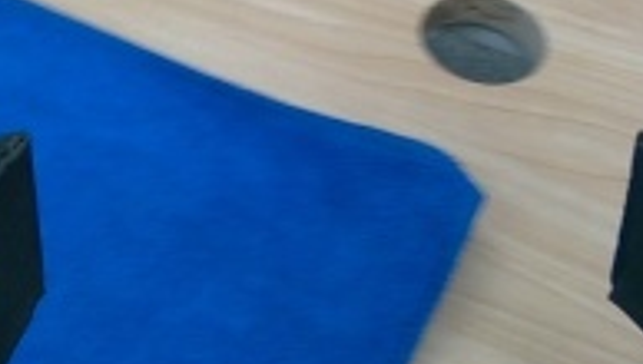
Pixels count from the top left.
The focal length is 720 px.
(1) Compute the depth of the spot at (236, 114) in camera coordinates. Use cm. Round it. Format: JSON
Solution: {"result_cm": 26}
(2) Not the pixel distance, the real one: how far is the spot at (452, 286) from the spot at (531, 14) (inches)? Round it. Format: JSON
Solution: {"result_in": 5}
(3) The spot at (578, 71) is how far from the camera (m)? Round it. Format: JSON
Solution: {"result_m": 0.28}
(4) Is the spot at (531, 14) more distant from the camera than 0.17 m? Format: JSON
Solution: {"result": true}
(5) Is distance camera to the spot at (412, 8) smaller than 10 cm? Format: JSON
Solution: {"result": false}
